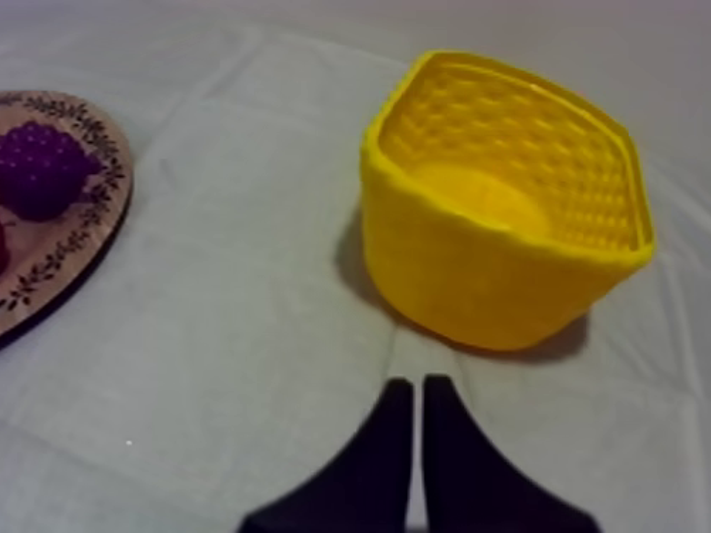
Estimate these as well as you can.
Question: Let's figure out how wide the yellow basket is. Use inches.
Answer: 6.2 in

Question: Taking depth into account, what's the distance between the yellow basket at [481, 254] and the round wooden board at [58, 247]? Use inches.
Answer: 10.4 in

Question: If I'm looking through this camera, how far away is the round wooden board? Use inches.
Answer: 11.4 in

